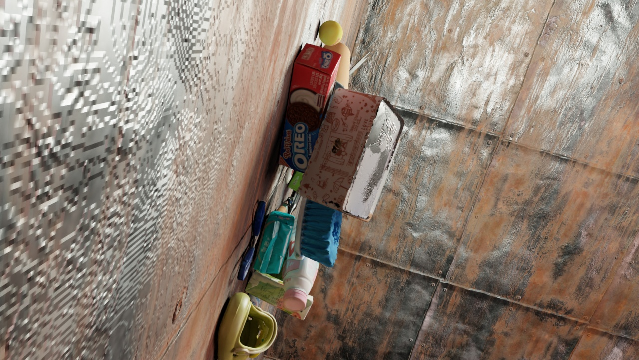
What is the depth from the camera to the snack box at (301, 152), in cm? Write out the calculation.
Edge pixels: (311, 106), (288, 187)
Physical size across the line of sight ≈ 20.5 cm
Size in pixels = √((311 - 288)² + (187 - 106)²) = 84 px
Focal length ≈ 460 px
Depth = focal length · physical size / size in pixels = 460 · 20.5 / 84 = 112.3 cm
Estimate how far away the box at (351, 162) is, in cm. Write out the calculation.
Edge pixels: (374, 95), (333, 209)
Physical size across the line of sight ≈ 19.9 cm
Size in pixels = √((374 - 333)² + (209 - 95)²) = 121 px
Depth = focal length · physical size / size in pixels = 460 · 19.9 / 121 = 75.7 cm
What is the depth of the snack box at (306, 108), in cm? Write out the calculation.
Edge pixels: (320, 46), (288, 167)
Physical size across the line of sight ≈ 18.9 cm
Size in pixels = √((320 - 288)² + (167 - 46)²) = 125 px
Depth = focal length · physical size / size in pixels = 460 · 18.9 / 125 = 69.6 cm
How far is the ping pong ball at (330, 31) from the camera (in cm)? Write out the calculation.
Edge pixels: (330, 20), (330, 46)
Physical size across the line of sight ≈ 4.3 cm
Size in pixels = 46 - 20 = 26 px
Depth = focal length · physical size / size in pixels = 460 · 4.3 / 26 = 76.1 cm
